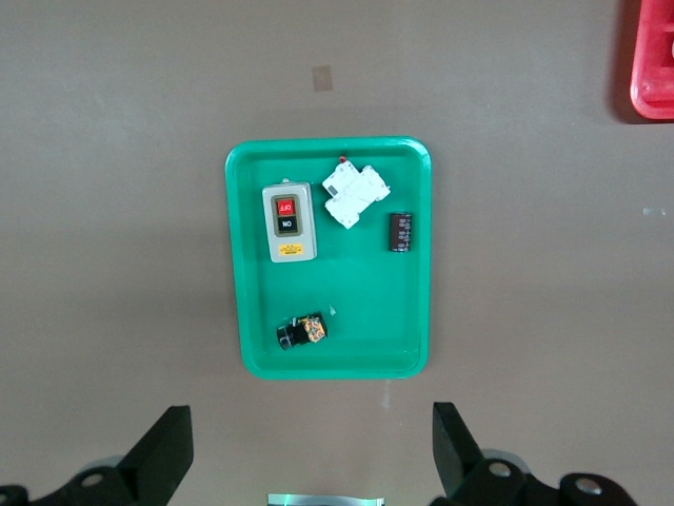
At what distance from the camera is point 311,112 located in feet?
1.746

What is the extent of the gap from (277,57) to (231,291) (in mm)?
323

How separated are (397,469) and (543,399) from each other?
0.254m

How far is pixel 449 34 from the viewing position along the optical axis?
50.6 cm

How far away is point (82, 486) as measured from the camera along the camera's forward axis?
0.330ft

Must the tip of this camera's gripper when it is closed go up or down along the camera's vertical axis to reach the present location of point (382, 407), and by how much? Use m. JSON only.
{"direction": "down", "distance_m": 0.168}

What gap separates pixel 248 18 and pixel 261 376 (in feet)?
1.569

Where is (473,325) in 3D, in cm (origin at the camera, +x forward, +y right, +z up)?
(59.2, 19.3, -9.8)

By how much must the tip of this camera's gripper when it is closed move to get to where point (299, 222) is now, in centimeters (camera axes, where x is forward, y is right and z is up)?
(34.9, -4.1, 10.6)

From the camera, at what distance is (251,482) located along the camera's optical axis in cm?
66.8

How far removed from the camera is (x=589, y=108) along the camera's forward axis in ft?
1.705

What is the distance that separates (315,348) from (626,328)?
1.482ft

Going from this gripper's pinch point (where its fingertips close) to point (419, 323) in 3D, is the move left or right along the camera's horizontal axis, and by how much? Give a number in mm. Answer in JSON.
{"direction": "right", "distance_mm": 120}

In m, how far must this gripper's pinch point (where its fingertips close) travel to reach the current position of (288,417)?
0.514

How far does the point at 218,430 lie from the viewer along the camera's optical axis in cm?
64.7

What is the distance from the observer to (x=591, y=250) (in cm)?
56.1

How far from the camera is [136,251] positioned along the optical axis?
1.913ft

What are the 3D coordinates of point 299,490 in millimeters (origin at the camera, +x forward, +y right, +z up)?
(668, -67, -384)

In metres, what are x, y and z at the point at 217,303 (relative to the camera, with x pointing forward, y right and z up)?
(0.597, -0.180, -0.067)

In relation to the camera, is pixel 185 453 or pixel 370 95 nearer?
pixel 185 453

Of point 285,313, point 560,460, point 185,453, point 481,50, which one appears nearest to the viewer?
point 185,453

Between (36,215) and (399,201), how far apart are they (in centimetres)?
51.4

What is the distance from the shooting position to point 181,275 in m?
0.589

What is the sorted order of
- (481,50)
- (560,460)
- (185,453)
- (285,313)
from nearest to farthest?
(185,453) → (481,50) → (285,313) → (560,460)

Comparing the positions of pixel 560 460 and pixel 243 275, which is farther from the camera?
pixel 560 460

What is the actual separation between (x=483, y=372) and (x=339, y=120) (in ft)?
1.373

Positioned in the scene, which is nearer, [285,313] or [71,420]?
[285,313]
